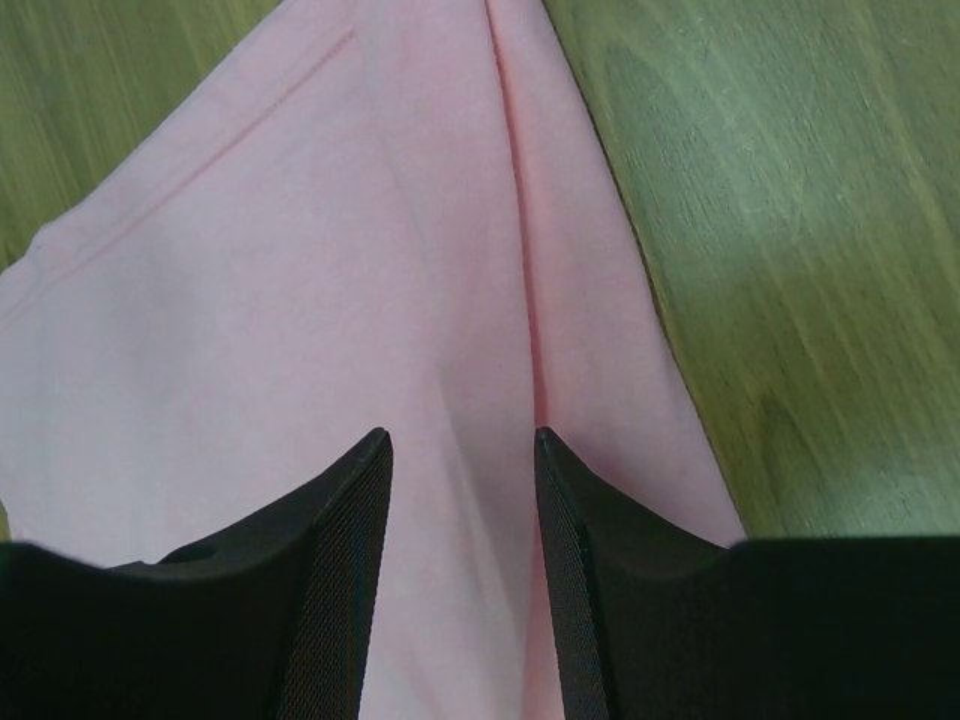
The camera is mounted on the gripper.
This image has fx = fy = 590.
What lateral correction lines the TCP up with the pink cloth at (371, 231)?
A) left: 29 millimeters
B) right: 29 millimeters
A
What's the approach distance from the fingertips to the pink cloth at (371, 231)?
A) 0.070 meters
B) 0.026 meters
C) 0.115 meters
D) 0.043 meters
A
